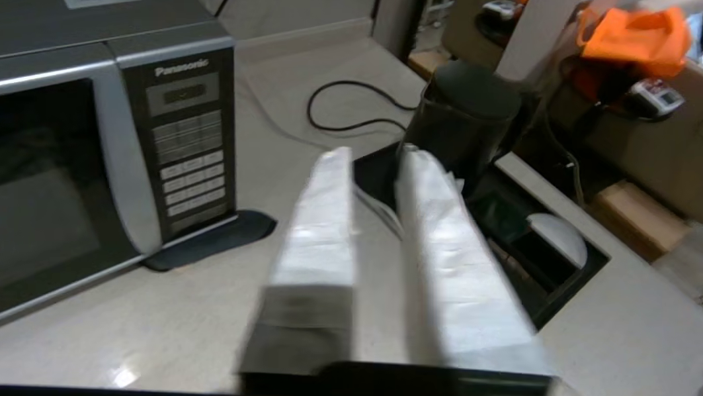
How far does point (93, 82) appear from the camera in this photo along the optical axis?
1.010 ft

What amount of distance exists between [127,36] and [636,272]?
0.72 meters

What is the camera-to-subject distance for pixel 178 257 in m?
0.50

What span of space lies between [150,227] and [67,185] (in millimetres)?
109

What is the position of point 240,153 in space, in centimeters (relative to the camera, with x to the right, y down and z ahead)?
(-17.8, -7.1, 66.9)

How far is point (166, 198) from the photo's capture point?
1.427 ft

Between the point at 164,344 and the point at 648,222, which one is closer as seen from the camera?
the point at 164,344

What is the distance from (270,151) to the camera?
2.249 feet

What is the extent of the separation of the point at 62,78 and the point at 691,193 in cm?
203.7

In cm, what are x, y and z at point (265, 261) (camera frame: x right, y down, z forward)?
(-11.2, 8.1, 54.7)

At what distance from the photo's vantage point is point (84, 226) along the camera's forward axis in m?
0.39

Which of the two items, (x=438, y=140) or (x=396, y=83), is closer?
(x=438, y=140)

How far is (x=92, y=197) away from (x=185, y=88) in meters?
0.13

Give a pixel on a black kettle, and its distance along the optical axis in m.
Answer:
(466, 108), 0.497 m

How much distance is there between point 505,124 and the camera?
0.50 meters

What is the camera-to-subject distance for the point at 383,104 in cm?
82.1

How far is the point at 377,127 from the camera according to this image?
0.78 metres

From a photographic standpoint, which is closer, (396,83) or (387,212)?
(387,212)
